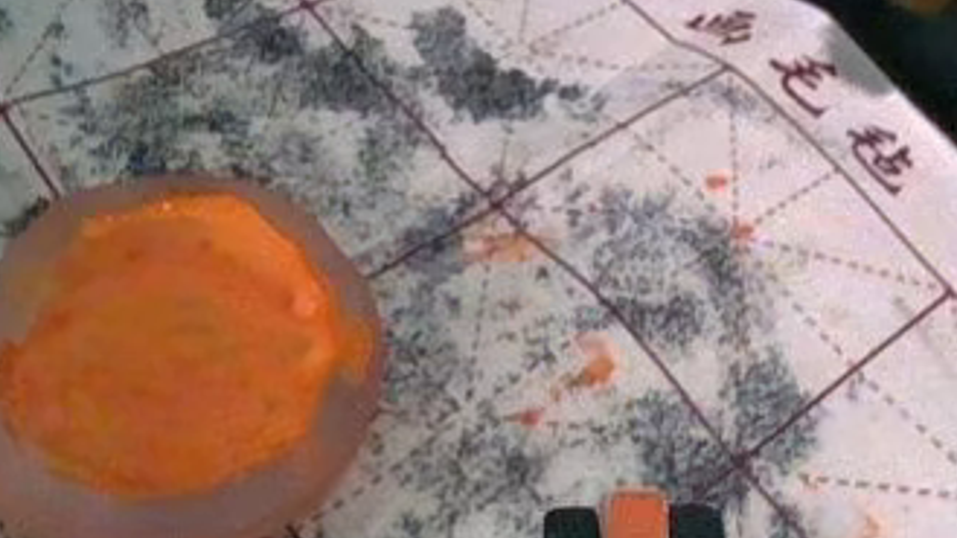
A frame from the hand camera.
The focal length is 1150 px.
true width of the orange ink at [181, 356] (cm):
7.6
